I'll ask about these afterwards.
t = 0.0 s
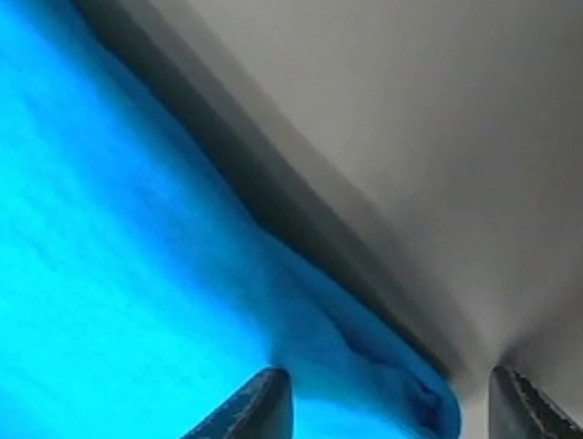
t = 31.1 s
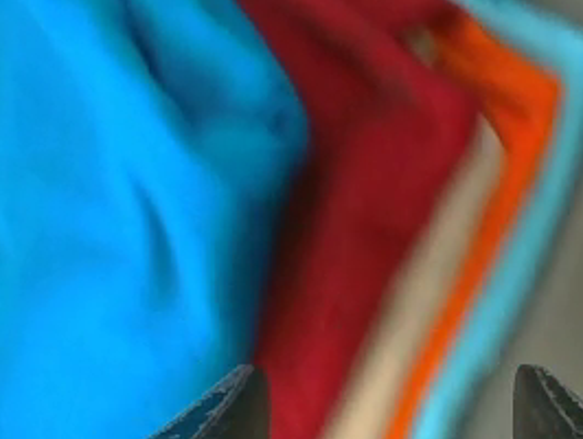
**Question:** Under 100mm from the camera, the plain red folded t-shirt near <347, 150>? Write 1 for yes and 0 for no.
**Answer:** 0

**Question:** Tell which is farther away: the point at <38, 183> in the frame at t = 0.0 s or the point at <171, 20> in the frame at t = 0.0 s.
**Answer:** the point at <38, 183> in the frame at t = 0.0 s

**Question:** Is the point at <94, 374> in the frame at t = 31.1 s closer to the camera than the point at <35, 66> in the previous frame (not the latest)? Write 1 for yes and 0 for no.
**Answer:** 0

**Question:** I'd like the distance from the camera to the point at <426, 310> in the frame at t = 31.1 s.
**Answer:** roughly 178mm

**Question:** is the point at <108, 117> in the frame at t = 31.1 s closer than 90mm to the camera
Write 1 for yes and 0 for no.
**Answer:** 0

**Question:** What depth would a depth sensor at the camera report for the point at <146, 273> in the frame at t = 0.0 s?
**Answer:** roughly 166mm

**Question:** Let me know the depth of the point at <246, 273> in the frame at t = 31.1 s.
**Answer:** roughly 164mm

